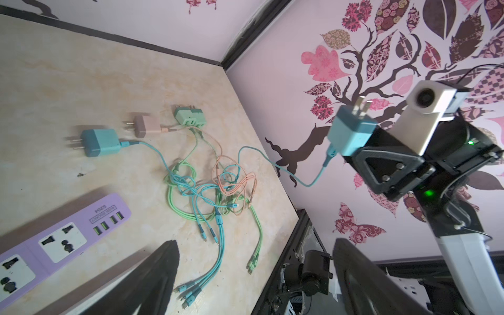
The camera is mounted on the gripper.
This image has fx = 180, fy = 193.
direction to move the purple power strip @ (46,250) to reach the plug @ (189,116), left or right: right
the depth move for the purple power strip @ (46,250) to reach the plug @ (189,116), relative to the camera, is farther
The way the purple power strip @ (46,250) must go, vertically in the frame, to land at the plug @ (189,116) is up.
